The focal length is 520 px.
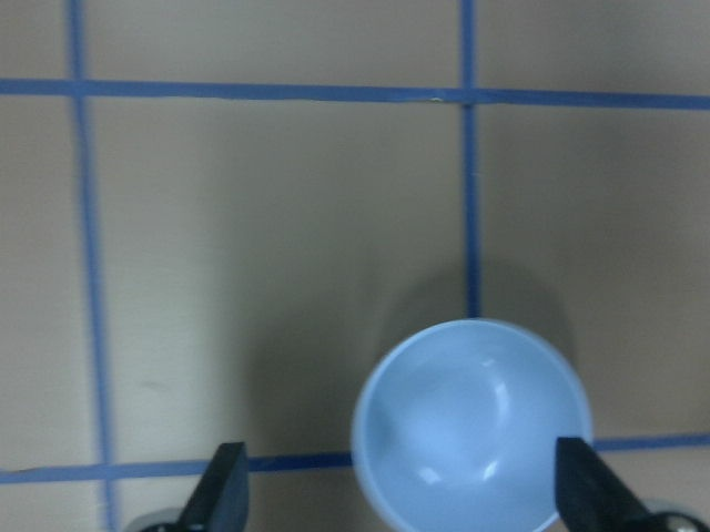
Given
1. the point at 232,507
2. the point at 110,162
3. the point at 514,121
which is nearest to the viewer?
the point at 232,507

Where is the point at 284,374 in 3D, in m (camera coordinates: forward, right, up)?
(0.340, -0.052, -0.072)

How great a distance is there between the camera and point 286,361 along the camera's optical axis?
0.339m

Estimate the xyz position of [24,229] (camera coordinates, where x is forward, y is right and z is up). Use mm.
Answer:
(316, -207, 21)

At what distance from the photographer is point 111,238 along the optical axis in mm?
321

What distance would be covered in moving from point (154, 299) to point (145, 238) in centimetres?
3.9

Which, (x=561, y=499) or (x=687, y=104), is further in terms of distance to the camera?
(x=687, y=104)

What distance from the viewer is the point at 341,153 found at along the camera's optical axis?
1.082 feet

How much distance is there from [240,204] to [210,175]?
0.025 m

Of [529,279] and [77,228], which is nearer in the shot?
[77,228]

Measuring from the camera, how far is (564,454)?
0.131 m

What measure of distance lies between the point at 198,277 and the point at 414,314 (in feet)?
0.464

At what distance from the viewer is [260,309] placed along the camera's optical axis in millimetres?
334

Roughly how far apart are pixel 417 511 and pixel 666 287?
0.226m

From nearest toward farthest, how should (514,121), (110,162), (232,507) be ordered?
(232,507), (110,162), (514,121)

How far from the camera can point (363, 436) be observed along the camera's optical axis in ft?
1.025

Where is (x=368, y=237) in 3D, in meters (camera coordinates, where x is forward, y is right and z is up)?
(0.336, 0.003, 0.017)

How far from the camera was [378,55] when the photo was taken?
0.327 meters

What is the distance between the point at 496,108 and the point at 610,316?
162 millimetres

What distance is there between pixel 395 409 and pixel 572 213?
17.6 centimetres

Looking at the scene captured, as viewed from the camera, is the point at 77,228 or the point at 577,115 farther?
the point at 577,115

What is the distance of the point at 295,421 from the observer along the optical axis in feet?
1.127

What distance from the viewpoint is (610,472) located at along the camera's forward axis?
11.7 centimetres
